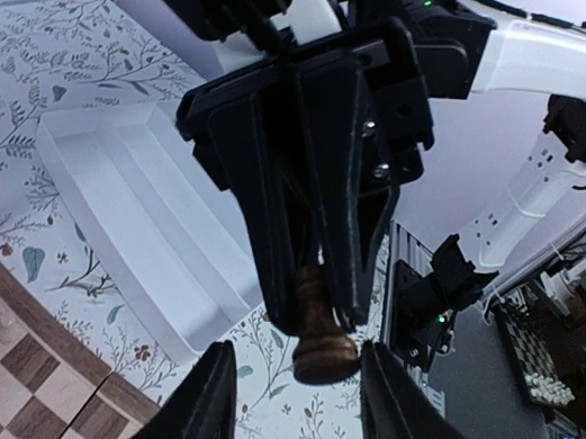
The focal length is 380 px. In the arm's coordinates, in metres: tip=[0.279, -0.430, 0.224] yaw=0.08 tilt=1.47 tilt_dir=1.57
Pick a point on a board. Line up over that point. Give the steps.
Board: at (38, 385)
Spot straight below the gripper: (298, 358)
Error right in the picture ≈ -0.059 m
Error up in the picture ≈ 0.021 m (measured in the arm's xy plane; from this camera angle, the point appears below the landing spot)
Picture right, in the arm's axes = (cos(yaw), sin(yaw)) = (cos(0.08), sin(0.08)) = (0.997, 0.080)
Picture up, in the arm's axes = (-sin(yaw), cos(yaw)) = (-0.080, 0.997)
Move = error right × picture right + error up × picture up = -0.059 × (0.997, 0.080) + 0.021 × (-0.080, 0.997) = (-0.061, 0.016) m
Goal = tip + move = (0.279, -0.430) + (-0.061, 0.016) = (0.218, -0.414) m
Length of the move = √((-0.061)² + 0.016²) = 0.063 m
Lined up before moving (within 0.02 m)? 0.063 ≥ 0.02, so no
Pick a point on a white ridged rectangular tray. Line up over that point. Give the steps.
White ridged rectangular tray: at (167, 235)
Spot straight below the gripper: (298, 358)
Error right in the picture ≈ -0.007 m
Error up in the picture ≈ 0.211 m
Picture right, in the arm's axes = (cos(yaw), sin(yaw)) = (cos(0.08), sin(0.08)) = (0.997, 0.080)
Picture up, in the arm's axes = (-sin(yaw), cos(yaw)) = (-0.080, 0.997)
Move = error right × picture right + error up × picture up = -0.007 × (0.997, 0.080) + 0.211 × (-0.080, 0.997) = (-0.024, 0.210) m
Goal = tip + move = (0.279, -0.430) + (-0.024, 0.210) = (0.255, -0.220) m
Length of the move = √((-0.024)² + 0.210²) = 0.211 m
Lined up before moving (within 0.02 m)? 0.211 ≥ 0.02, so no
